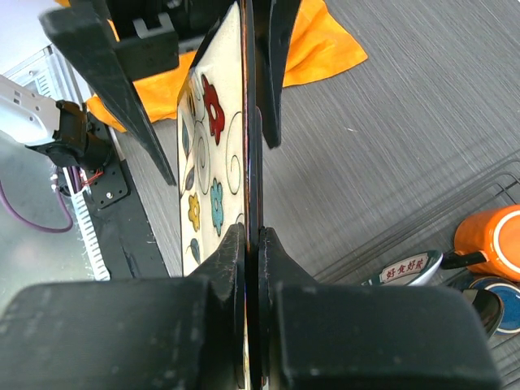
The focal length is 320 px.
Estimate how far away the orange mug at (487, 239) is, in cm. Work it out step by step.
Real size: about 7.3 cm
Endpoints: (487, 210), (487, 273)
Apparent size = 273 - 210 = 63 px
Depth = focal length * real size / apparent size = 320 * 7.3 / 63 = 37.1 cm
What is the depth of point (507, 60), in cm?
48.2
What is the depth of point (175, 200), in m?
0.551
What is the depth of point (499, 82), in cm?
47.8
